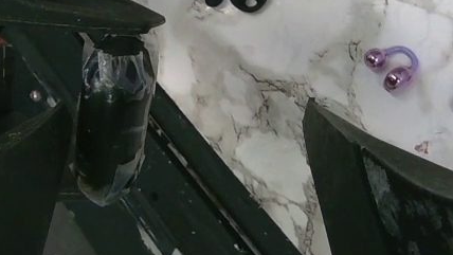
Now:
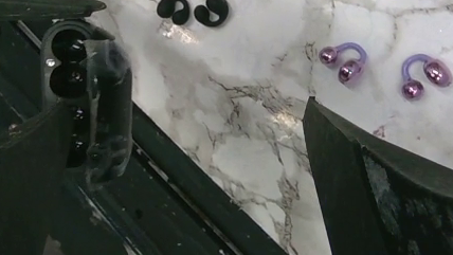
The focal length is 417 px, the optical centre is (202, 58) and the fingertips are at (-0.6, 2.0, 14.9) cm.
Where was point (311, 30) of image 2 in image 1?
[358, 27]
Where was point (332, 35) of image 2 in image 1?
[382, 35]
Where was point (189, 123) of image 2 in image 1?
[215, 111]
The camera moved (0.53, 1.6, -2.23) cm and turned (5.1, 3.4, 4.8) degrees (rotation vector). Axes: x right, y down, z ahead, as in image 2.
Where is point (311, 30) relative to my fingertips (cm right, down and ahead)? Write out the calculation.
Same point in image 1: (358, 27)
Lens distortion: small
With the camera's turn undone = (358, 27) rotated by (-5.1, -3.4, -4.8) degrees = (328, 53)
Disparity in y = 53 − 30 = 23 px
Pixels from centre = 53 − 58 = -5 px
Depth = (focal length × move down − pixels from centre × move ahead) ÷ disparity = (417 × 1.6 − (-5) × (-2.23)) ÷ 23 = (667.2 − 11.15) ÷ 23 = 656.05 ÷ 23 = 28.5 cm
Right of the camera = (x − centre x) × depth ÷ focal length = (311 − 202) × 28.5 ÷ 417 = 7.4 cm
Down from the camera = (y − centre y) × depth ÷ focal length = (30 − 58) × 28.5 ÷ 417 = -1.9 cm
Offset = (right, down, depth) − fingertips = (7.4, -1.9, 28.5) − (-0.6, 2.0, 14.9) = (8.0, -3.9, 13.6) cm
If I closed now, would that point be between the fingertips? no
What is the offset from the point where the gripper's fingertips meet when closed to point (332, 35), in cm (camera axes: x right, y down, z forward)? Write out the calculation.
Same point in image 1: (382, 35)
Lens distortion: small
With the camera's turn undone = (382, 35) rotated by (-5.1, -3.4, -4.8) degrees = (352, 59)
Disparity in y = 59 − 35 = 24 px
Pixels from centre = 59 − 58 = 1 px
Depth = (focal length × move down − pixels from centre × move ahead) ÷ disparity = (417 × 1.6 − 1 × (-2.23)) ÷ 24 = (667.2 − (-2.23)) ÷ 24 = 669.43 ÷ 24 = 27.9 cm
Right of the camera = (x − centre x) × depth ÷ focal length = (332 − 202) × 27.9 ÷ 417 = 8.7 cm
Down from the camera = (y − centre y) × depth ÷ focal length = (35 − 58) × 27.9 ÷ 417 = -1.5 cm
Offset = (right, down, depth) − fingertips = (8.7, -1.5, 27.9) − (-0.6, 2.0, 14.9) = (9.3, -3.5, 13.0) cm
If I closed now, would that point be between the fingertips? no
